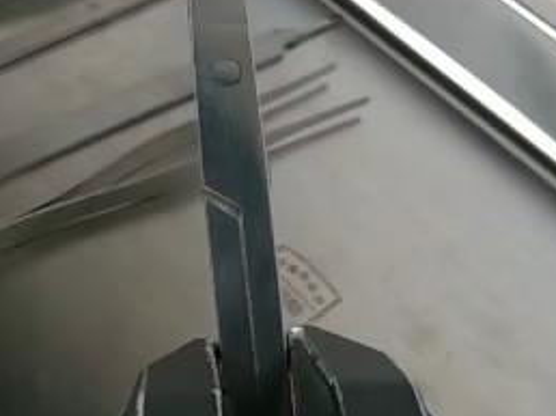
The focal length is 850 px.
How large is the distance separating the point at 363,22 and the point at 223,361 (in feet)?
0.61

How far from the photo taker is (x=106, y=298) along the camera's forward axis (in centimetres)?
18.7

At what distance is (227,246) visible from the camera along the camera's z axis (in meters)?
0.10

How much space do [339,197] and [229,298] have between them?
0.13 metres

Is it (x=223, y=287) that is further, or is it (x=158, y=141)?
(x=158, y=141)

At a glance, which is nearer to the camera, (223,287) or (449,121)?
(223,287)

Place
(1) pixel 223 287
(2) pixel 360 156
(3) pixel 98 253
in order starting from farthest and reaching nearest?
(2) pixel 360 156, (3) pixel 98 253, (1) pixel 223 287

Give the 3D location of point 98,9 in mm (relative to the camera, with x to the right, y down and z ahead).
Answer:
(-52, -56, 244)

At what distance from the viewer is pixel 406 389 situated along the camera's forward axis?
0.08m

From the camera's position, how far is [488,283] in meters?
0.22

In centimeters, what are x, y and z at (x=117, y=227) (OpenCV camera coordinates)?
(-3.8, 0.5, 20.0)

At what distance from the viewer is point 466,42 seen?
245 millimetres

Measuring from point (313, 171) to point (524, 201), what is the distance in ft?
0.19

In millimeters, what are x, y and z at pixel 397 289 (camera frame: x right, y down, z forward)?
(29, 20, 209)

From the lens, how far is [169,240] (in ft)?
0.66

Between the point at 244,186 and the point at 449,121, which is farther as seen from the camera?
the point at 449,121

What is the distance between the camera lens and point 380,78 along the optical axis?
0.25 metres

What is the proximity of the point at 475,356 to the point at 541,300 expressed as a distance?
27 millimetres

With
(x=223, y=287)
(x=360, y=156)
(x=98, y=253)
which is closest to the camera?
(x=223, y=287)

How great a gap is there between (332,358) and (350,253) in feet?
0.43

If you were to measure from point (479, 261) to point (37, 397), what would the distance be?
4.56 inches

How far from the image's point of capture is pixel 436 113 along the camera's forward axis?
24.9 centimetres

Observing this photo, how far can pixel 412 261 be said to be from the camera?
0.707 ft
